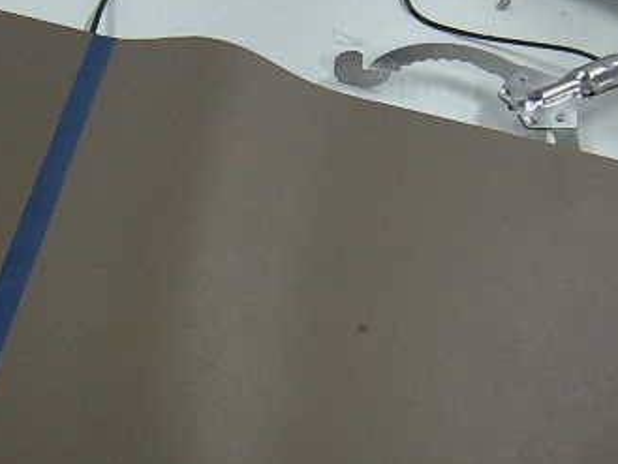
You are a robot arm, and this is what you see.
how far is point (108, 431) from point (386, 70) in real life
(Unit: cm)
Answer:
Roughly 34.5 cm.
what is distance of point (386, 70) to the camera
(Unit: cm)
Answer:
Roughly 54.7 cm.
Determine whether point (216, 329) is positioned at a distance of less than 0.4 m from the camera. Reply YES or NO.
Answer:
YES.
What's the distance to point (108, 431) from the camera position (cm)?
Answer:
Roughly 26.1 cm.
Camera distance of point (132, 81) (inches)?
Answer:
Roughly 14.0 in.
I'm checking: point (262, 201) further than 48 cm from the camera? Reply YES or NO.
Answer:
NO.
